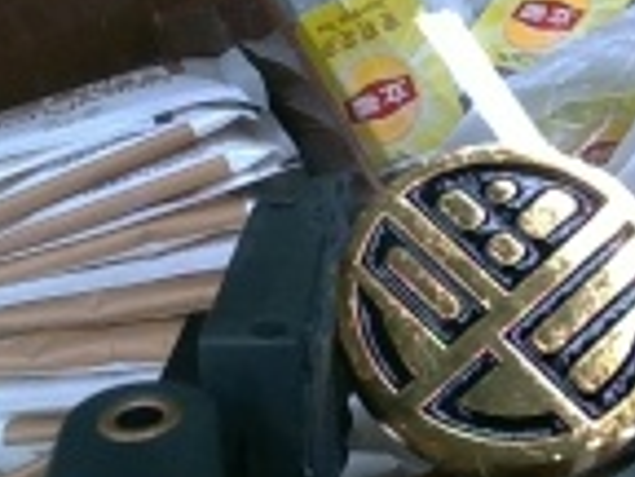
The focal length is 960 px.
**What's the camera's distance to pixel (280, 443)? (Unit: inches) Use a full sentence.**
The camera is separated from pixel (280, 443) by 2.9 in.

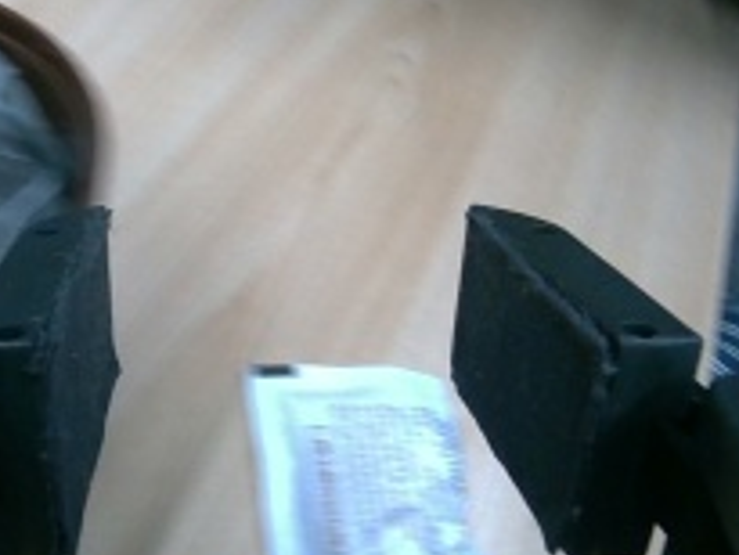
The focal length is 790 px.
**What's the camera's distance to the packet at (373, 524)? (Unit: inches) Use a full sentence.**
The camera is separated from the packet at (373, 524) by 6.9 in.

